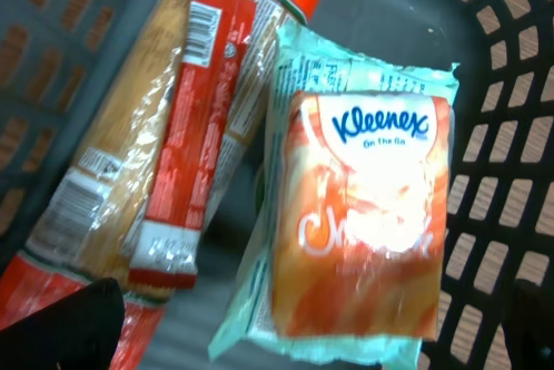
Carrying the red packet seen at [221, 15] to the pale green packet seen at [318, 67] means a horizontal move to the right in the frame.
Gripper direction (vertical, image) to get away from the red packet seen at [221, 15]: down.
